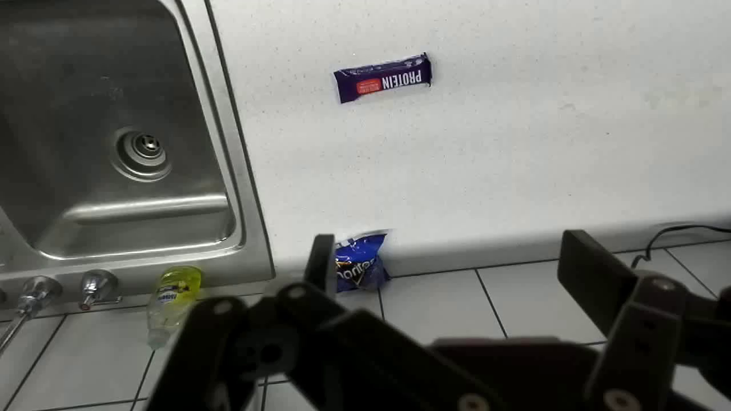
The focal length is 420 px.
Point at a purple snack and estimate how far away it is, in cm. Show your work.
Location: (382, 78)
Edge pixels: (337, 87), (432, 68)
Span in the image = sqrt((432 - 337)**2 + (87 - 68)**2) = 97 px
Physical span ~ 14.0 cm
Distance from the camera = focal length * physical span / span in the image = 420 * 14.0 / 97 = 60.6 cm
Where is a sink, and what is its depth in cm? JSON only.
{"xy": [75, 131], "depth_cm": 74.5}
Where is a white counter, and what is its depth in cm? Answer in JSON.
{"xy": [514, 125], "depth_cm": 68.4}
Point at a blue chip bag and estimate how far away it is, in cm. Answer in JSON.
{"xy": [362, 265], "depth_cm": 76.3}
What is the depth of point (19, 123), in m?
0.721
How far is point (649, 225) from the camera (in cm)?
83.6
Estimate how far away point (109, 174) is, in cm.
79.7
